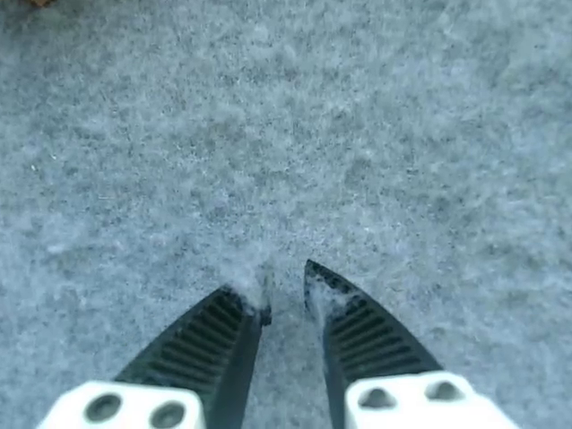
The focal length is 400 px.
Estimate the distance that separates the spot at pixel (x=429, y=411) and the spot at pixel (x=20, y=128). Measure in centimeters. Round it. Approximately 16 cm
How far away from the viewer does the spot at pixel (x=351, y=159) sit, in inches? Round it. Approximately 5 in
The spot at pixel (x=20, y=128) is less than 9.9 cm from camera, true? No
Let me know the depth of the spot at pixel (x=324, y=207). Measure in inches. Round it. Approximately 5 in
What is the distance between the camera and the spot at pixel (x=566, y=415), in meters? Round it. Approximately 0.12 m
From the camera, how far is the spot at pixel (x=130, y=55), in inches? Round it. Approximately 6 in
